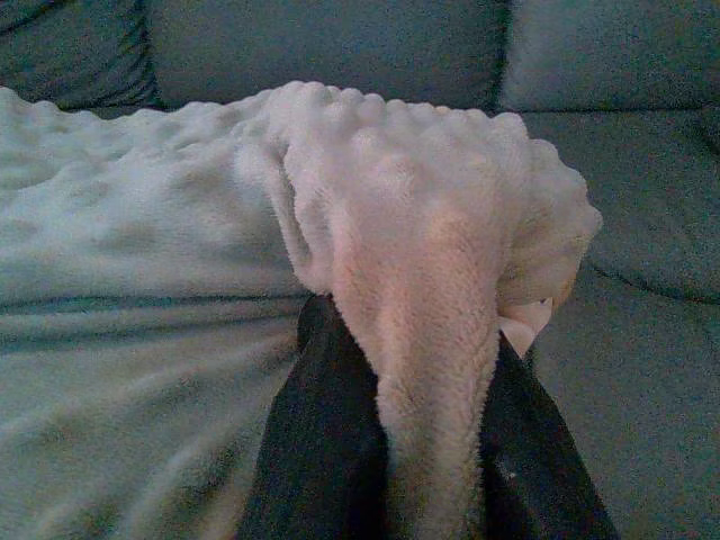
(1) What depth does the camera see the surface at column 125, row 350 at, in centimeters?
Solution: around 9.4 cm
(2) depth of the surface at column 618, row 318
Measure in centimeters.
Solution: around 36.2 cm
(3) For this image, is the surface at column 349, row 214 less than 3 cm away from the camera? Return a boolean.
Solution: false
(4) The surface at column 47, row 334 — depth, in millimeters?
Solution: around 92 mm
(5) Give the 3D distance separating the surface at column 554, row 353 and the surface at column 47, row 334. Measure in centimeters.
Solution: around 33.4 cm
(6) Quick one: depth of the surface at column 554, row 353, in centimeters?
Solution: around 34.5 cm
